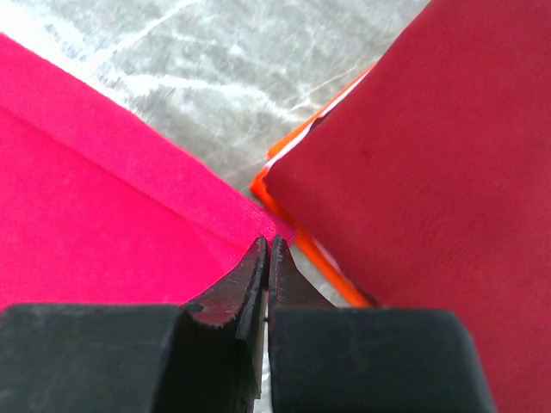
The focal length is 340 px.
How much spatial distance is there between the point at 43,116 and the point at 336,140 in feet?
0.559

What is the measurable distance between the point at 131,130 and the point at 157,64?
2.07 inches

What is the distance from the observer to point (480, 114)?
18.4cm

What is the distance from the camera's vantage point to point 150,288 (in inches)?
8.44

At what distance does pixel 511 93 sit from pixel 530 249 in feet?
0.292

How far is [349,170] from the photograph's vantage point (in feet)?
0.520

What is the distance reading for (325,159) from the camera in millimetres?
157

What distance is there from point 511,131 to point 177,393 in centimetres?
21.7

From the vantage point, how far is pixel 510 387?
0.170 meters

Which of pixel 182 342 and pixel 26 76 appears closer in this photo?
pixel 182 342

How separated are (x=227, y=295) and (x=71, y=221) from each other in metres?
0.167

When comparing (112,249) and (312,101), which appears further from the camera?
(312,101)

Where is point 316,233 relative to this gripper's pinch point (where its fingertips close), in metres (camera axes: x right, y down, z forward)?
(0.022, -0.004, 0.015)

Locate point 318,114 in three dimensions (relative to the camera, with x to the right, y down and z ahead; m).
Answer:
(0.026, -0.064, 0.237)

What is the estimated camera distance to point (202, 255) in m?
0.221

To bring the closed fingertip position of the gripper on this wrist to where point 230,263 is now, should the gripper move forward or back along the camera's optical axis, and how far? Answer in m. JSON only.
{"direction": "forward", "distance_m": 0.073}

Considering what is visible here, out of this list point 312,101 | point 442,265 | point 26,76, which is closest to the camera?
point 442,265

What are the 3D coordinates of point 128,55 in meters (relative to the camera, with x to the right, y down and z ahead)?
(-0.098, -0.095, 0.214)

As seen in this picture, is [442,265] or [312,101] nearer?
[442,265]

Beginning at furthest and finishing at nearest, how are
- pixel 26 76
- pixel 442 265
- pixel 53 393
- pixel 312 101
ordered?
pixel 312 101, pixel 26 76, pixel 442 265, pixel 53 393

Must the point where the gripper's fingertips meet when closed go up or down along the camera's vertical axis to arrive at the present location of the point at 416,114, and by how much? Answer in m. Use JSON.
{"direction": "up", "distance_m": 0.064}

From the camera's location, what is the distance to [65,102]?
195 mm

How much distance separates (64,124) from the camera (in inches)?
7.73

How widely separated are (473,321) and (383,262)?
2.10 inches

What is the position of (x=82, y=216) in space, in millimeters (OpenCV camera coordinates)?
(-123, 7, 206)

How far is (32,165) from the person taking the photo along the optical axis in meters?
0.199

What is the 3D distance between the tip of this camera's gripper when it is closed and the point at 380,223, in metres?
0.053
